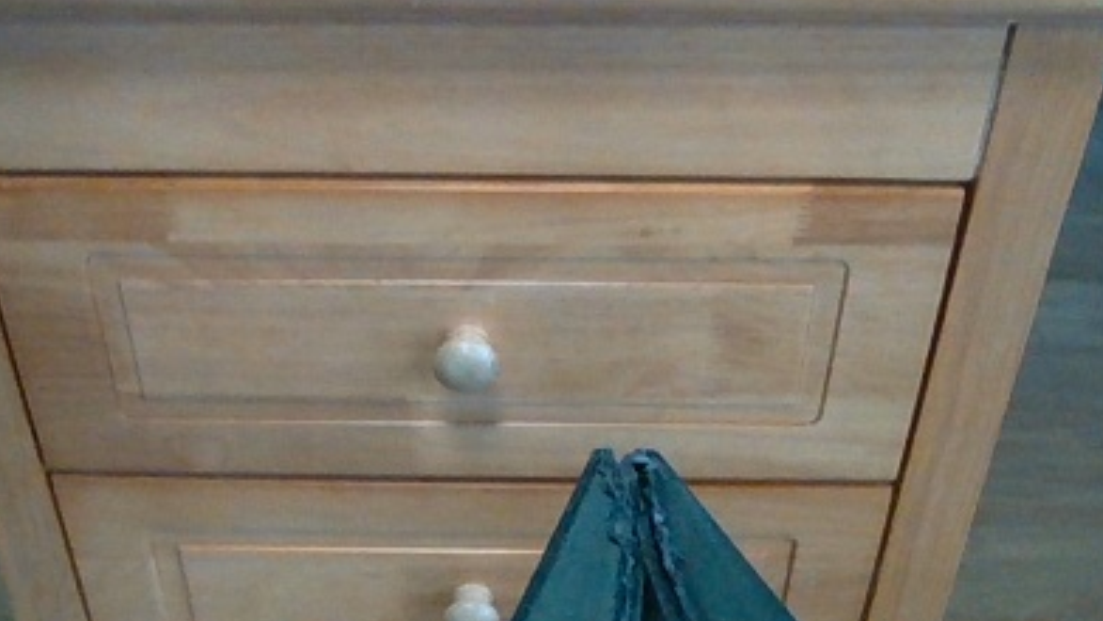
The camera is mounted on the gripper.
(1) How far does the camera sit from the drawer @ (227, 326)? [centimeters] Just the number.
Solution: 45.4
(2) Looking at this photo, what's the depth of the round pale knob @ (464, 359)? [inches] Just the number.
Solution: 17.4
